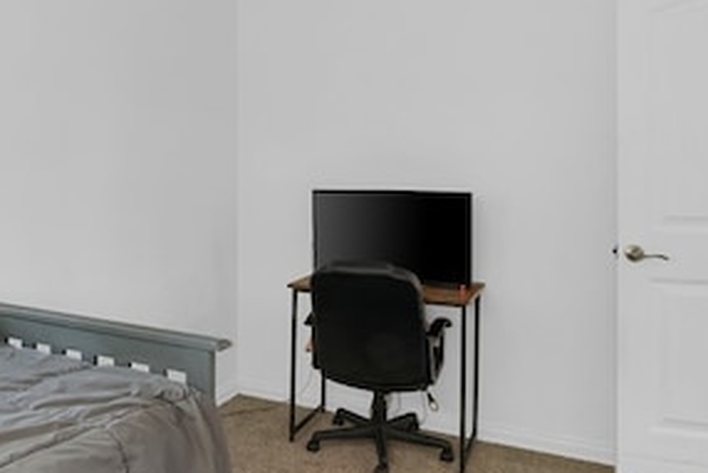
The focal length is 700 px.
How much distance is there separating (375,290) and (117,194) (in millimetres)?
1204

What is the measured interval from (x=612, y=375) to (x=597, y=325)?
219 mm

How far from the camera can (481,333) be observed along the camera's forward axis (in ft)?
12.1

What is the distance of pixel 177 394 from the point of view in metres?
1.66

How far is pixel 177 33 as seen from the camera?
11.1 feet

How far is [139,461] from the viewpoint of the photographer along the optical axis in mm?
1446

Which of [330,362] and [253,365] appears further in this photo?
[253,365]

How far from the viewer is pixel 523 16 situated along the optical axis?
346 cm

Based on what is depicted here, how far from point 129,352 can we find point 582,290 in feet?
7.58

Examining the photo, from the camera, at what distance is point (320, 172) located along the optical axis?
3.85 meters

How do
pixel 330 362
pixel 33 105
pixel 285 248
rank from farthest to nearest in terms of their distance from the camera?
1. pixel 285 248
2. pixel 330 362
3. pixel 33 105

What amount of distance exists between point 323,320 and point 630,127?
1.53 meters

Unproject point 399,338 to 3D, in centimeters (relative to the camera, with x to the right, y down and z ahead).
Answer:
(16, 41, 305)

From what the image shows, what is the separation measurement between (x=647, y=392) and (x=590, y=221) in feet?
2.44

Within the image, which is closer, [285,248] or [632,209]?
[632,209]

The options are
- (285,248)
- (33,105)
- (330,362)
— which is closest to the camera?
(33,105)

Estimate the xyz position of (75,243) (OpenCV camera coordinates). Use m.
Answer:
(-1.17, 0.04, 2.77)

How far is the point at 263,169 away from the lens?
396 cm

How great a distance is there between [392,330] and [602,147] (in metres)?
1.30

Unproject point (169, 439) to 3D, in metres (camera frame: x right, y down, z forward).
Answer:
(-0.42, 0.45, 1.55)

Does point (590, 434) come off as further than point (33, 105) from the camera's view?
Yes

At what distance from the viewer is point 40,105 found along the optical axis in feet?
8.32

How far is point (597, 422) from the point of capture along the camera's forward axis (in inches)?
140
